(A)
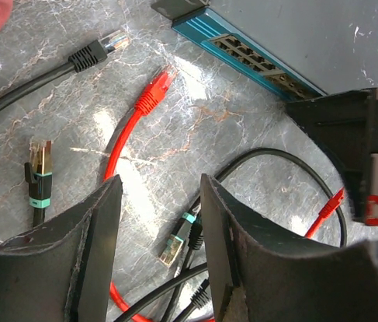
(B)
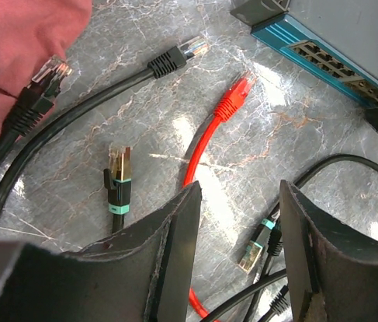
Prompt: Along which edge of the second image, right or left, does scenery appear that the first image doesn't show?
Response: left

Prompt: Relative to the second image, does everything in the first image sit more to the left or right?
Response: left

